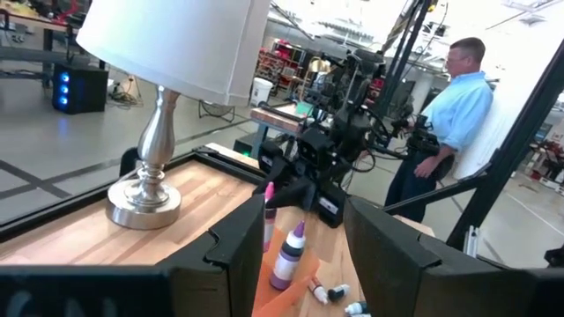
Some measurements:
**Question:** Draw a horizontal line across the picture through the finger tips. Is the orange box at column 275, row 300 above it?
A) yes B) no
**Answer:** B

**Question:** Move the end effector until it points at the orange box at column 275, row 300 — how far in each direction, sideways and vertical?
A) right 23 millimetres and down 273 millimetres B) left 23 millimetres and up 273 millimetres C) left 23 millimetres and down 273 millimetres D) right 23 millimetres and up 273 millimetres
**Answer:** C

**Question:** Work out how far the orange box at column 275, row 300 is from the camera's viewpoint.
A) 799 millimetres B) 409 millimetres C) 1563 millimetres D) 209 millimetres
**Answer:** B

